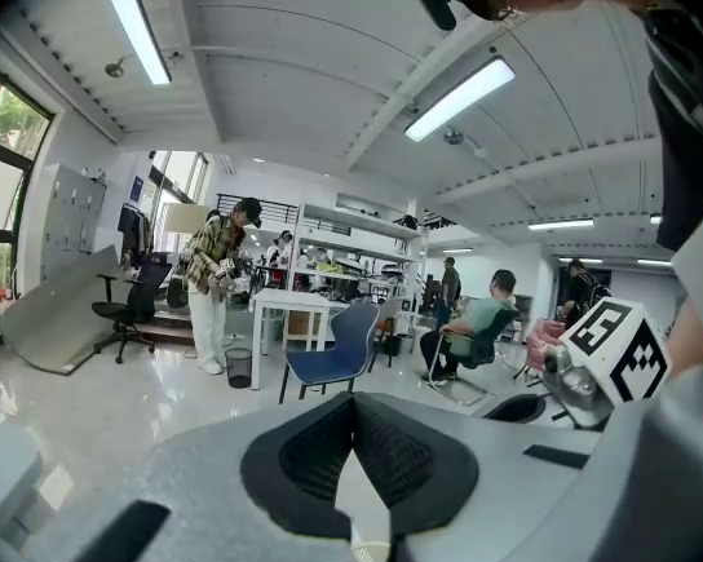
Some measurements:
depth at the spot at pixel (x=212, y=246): 133 cm
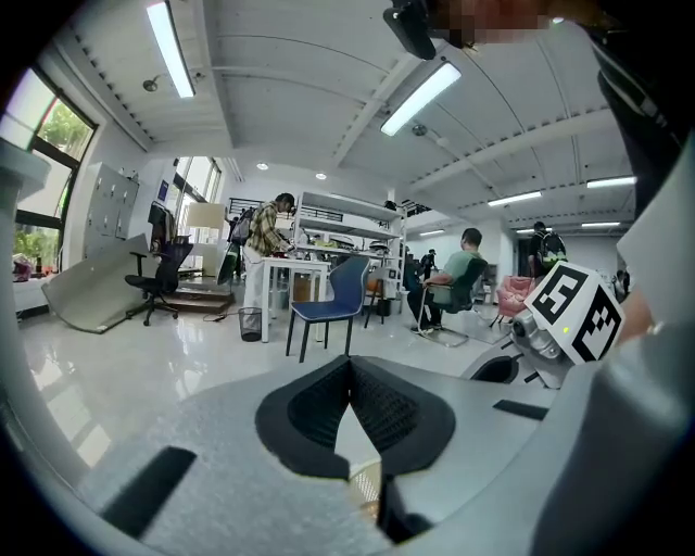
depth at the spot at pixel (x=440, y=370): 104 cm
